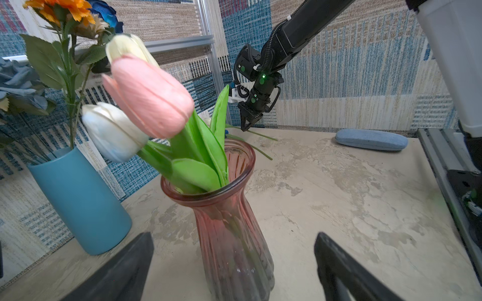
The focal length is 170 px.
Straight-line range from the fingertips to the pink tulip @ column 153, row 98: 82 mm.
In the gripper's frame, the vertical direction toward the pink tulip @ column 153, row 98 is up.
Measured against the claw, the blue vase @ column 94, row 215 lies left.
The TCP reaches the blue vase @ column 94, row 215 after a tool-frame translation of 276 mm to the left, 187 mm down and 190 mm forward.
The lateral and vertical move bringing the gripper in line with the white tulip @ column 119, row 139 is 76 mm to the left and 39 mm up.
